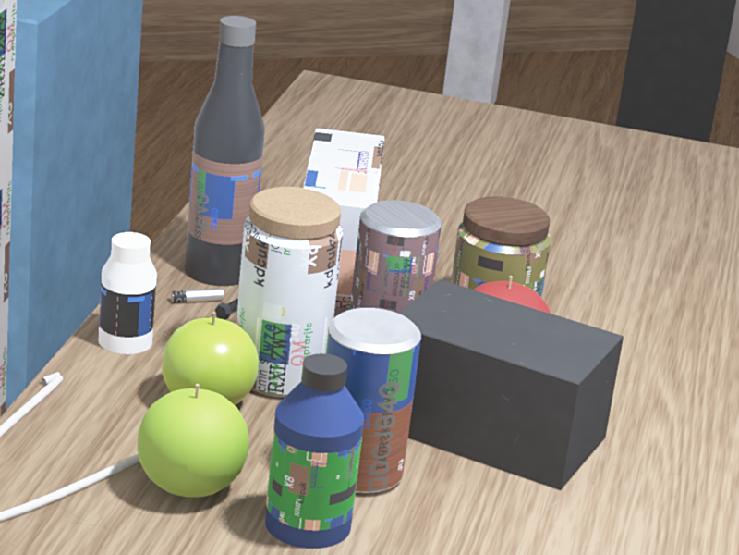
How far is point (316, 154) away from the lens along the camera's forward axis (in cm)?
173.0

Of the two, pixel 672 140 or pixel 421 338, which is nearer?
pixel 421 338

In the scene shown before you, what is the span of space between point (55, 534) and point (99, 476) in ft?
0.240

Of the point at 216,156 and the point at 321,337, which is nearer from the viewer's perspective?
the point at 321,337

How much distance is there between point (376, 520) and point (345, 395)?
11.5 cm

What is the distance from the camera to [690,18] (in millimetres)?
3931

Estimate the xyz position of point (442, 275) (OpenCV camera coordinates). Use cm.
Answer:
(6.6, -0.2, 175.6)

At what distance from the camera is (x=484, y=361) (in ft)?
4.683

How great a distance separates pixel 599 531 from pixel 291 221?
0.323 metres

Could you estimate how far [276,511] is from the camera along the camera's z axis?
133.2 centimetres

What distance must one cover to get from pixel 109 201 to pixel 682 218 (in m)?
1.292

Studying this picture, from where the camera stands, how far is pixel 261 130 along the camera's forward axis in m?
1.647

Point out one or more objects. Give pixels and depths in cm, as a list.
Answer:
- can [379, 388]: 136.1 cm
- box [510, 383]: 142.4 cm

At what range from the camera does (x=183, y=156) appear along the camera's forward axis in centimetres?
417.8

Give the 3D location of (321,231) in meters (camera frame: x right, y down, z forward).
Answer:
(-0.037, -0.035, 1.464)

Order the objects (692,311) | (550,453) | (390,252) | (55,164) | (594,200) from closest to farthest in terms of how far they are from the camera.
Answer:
(550,453) → (390,252) → (692,311) → (594,200) → (55,164)

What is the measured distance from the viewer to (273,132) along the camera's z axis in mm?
2031

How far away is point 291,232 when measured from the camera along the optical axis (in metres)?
1.457
